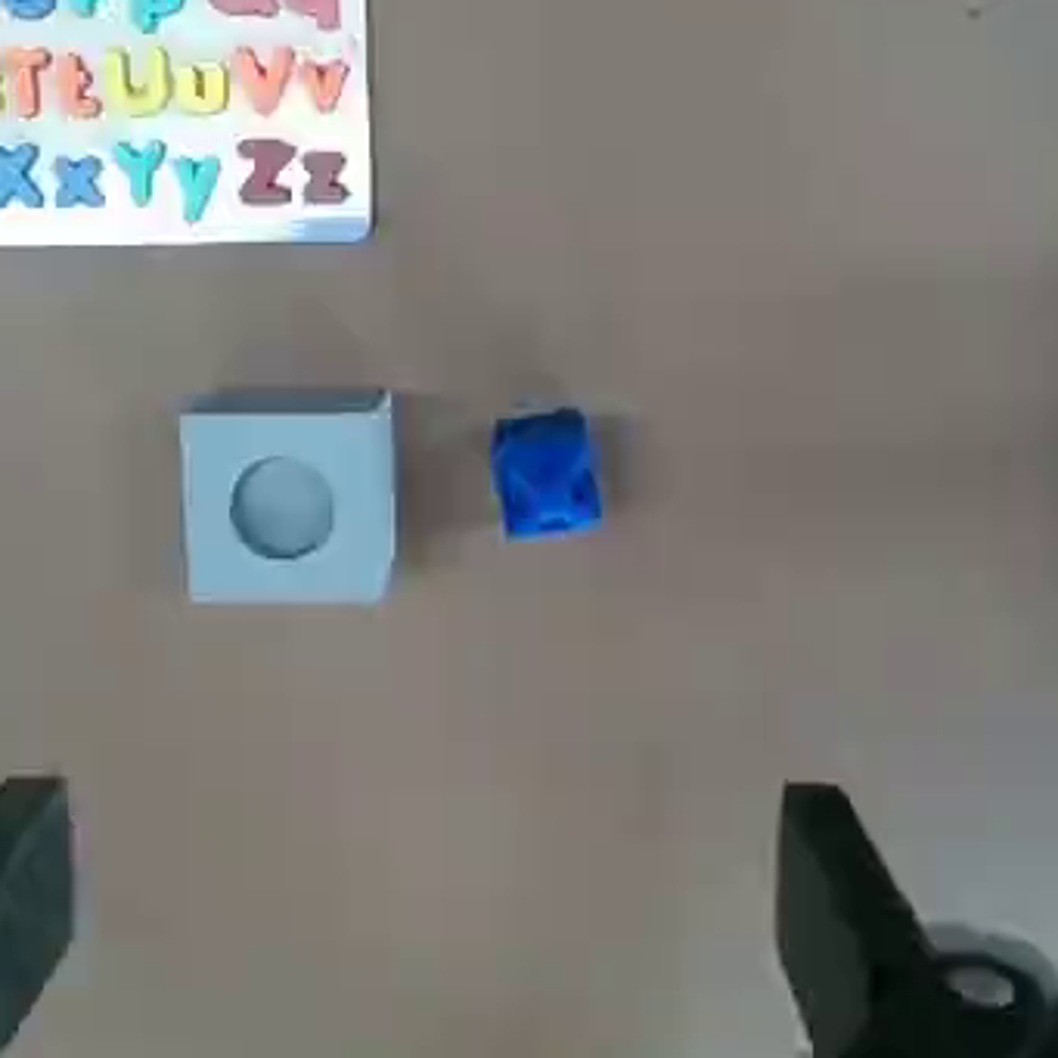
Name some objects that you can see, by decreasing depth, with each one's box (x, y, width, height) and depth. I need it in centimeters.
- light blue block: [180, 391, 217, 214]; 56.8 cm
- blue cube: [490, 410, 112, 130]; 56.1 cm

